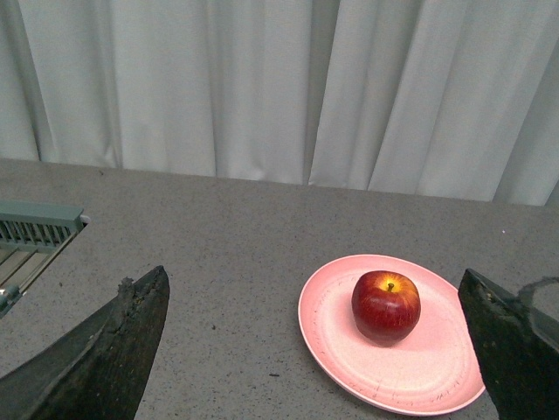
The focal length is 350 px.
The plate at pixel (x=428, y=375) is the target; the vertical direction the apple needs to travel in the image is down.
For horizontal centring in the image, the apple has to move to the left.
